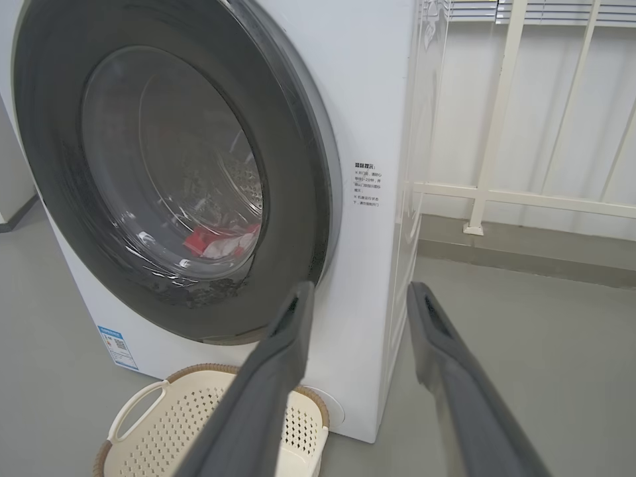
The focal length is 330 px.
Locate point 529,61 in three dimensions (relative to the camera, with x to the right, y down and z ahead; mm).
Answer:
(652, -547, 919)

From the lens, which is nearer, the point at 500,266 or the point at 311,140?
the point at 311,140

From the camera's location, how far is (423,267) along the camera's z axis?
1.061 meters

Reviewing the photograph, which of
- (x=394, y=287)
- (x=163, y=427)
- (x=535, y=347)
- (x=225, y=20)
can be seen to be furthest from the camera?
(x=535, y=347)

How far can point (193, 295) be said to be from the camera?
1.623 ft

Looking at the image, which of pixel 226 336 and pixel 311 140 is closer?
pixel 311 140

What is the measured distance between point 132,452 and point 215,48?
0.547m

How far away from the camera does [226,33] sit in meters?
0.292

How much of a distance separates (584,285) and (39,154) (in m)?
1.349

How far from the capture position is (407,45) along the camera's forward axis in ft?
0.898

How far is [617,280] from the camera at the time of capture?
923 mm

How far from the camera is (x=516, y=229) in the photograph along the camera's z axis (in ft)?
3.754

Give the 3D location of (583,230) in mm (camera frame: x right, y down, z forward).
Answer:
(969, -30, 1078)

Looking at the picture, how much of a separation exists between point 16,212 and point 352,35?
6.412 ft

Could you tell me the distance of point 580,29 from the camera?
2.765 feet

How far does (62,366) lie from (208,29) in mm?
824

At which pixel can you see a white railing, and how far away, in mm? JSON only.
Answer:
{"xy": [589, 205], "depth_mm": 944}

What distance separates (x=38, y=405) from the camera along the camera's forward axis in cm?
67.5
